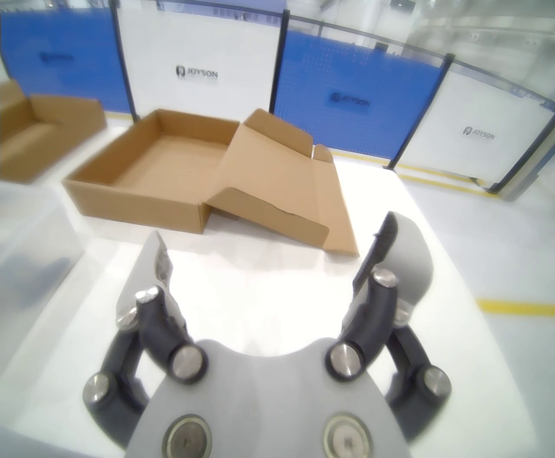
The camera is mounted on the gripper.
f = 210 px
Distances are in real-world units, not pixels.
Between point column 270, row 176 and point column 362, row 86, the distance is 2.16 m.
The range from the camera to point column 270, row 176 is 0.41 m.
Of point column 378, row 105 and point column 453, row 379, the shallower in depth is point column 453, row 379.
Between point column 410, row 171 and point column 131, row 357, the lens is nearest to point column 131, row 357.
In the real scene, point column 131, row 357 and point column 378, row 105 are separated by 2.62 m, point to point.
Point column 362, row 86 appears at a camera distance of 1.97 m.
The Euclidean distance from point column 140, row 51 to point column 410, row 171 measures 3.25 m.
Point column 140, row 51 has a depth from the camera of 1.86 m.
